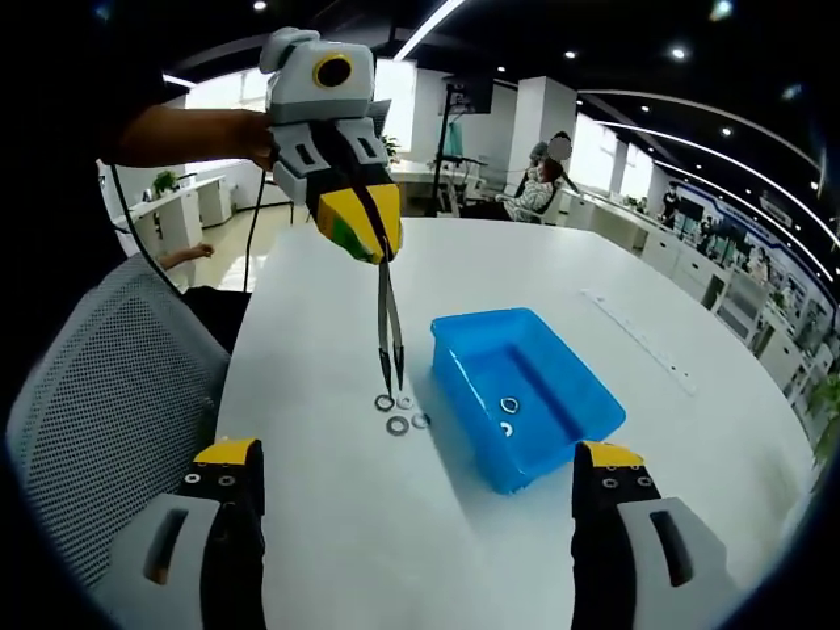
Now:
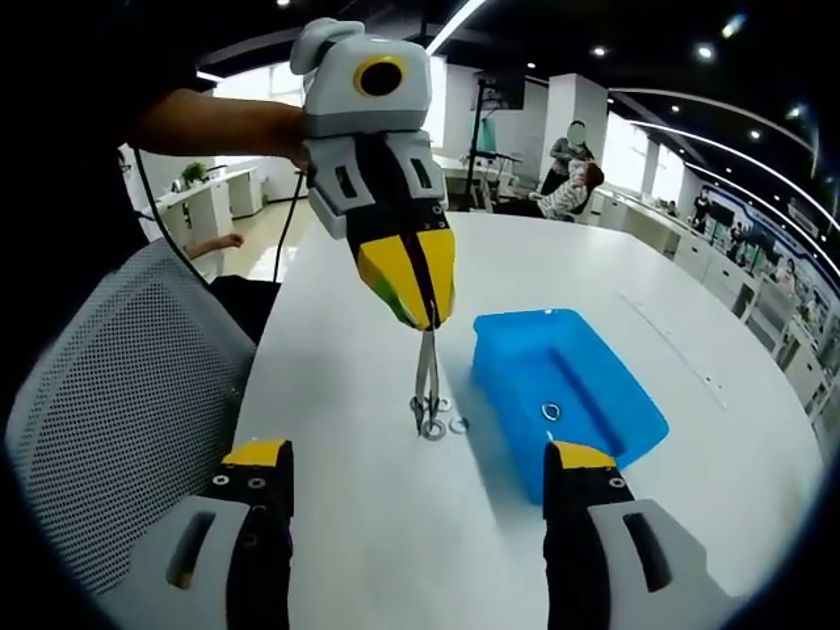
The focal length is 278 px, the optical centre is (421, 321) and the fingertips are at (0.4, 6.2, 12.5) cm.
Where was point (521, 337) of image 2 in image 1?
[478, 337]
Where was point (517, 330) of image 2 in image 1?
[474, 330]
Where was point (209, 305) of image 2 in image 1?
[184, 315]
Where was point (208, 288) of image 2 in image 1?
[181, 298]
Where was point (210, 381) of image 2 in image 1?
[188, 390]
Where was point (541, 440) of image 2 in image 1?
[500, 432]
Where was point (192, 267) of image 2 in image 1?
[166, 278]
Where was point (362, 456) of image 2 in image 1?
[330, 451]
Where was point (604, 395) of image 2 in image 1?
[561, 388]
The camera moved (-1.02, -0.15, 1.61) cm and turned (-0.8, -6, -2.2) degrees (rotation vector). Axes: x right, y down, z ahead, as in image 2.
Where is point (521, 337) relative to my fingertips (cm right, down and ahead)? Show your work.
Match in image 1: (478, 337)
Lens distortion: too large to triangulate
Depth by eye ≈ 26.5 cm
Right of the camera ≈ 10.0 cm
Down from the camera ≈ 1.7 cm
Offset = (right, down, depth) − fingertips = (10.0, 1.7, 26.5) − (0.4, 6.2, 12.5) = (9.6, -4.5, 14.0) cm
Between the fingers? no
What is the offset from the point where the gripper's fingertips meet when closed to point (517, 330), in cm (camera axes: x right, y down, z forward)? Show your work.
Match in image 1: (474, 330)
Lens distortion: too large to triangulate
Depth by eye ≈ 25.8 cm
Right of the camera ≈ 9.3 cm
Down from the camera ≈ 0.9 cm
Offset = (right, down, depth) − fingertips = (9.3, 0.9, 25.8) − (0.4, 6.2, 12.5) = (8.9, -5.3, 13.3) cm
Between the fingers? no
